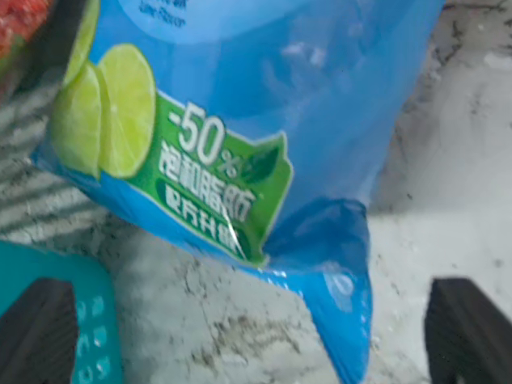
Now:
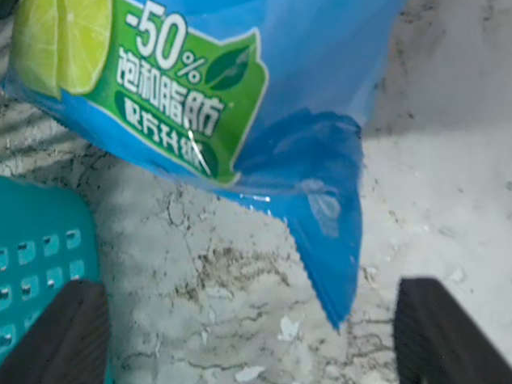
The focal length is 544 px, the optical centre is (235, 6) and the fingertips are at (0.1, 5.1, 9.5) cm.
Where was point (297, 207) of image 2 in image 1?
[313, 283]
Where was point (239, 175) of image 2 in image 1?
[269, 258]
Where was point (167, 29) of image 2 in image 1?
[208, 129]
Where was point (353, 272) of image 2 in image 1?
[365, 344]
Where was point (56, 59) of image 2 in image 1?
[98, 144]
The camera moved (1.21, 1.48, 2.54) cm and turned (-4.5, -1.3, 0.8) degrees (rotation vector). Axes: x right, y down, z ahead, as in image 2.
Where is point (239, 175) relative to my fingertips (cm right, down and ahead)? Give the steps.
Match in image 1: (269, 258)
Lens distortion: small
Without the rotation = (269, 258) rotated by (4.5, 1.3, -0.8) degrees = (283, 208)
Shift in x = 283 - 239 = 44 px
Pixels from centre = 283 - 235 = 48 px
Depth = (focal length * move right - pixels from centre * move ahead) / shift = (544 * 1.21 - 48 * 2.54) / 44 = (658.24 - 121.92) / 44 = 536.32 / 44 = 12.2 cm
Right of the camera: about 0.1 cm
Down from the camera: about 3.5 cm
From the fingertips = (right, down, depth) - fingertips = (0.1, 3.5, 12.2) - (0.1, 5.1, 9.5) = (0.0, -1.6, 2.7) cm
Between the fingers? no
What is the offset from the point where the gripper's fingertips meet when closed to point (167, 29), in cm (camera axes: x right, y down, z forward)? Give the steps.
Match in image 1: (208, 129)
Lens distortion: small, but non-square pixels can throw off triangulation
Estimated depth: about 12.9 cm
Right of the camera = (x - centre x) * depth / focal length = (167 - 235) * 12.9 / 544 = -1.6 cm
Down from the camera = (y - centre y) * depth / focal length = (29 - 6) * 12.9 / 544 = 0.5 cm
From the fingertips = (right, down, depth) - fingertips = (-1.6, 0.5, 12.9) - (0.1, 5.1, 9.5) = (-1.7, -4.6, 3.4) cm
Between the fingers? no
